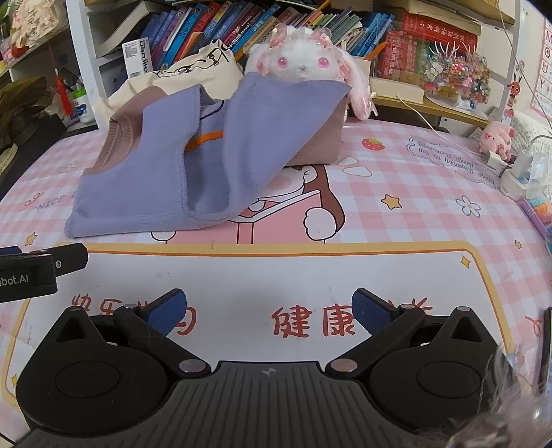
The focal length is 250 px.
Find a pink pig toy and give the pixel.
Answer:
[497,138]

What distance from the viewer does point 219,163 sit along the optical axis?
29.0 centimetres

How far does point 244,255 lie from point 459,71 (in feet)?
1.876

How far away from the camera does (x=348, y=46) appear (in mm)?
411

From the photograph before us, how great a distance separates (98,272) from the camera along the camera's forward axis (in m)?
0.219

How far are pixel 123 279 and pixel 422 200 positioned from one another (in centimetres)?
34.2

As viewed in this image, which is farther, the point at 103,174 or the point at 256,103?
the point at 103,174

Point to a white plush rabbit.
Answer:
(303, 69)

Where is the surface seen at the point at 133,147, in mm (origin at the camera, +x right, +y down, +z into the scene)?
(-218, -134, 367)

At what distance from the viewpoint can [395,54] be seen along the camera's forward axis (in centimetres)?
39.0

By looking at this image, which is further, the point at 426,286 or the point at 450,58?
the point at 450,58

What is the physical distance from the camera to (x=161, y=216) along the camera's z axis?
256mm

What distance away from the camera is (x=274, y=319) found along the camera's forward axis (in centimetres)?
18.7

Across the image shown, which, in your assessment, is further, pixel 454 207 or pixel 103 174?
pixel 103 174

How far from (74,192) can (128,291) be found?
0.240m

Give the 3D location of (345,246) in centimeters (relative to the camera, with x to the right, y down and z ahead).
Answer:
(7.4, 1.6, 23.2)

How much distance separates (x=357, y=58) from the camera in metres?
0.396

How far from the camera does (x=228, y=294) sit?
0.204 meters

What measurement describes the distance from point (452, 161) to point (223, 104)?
14.80 inches
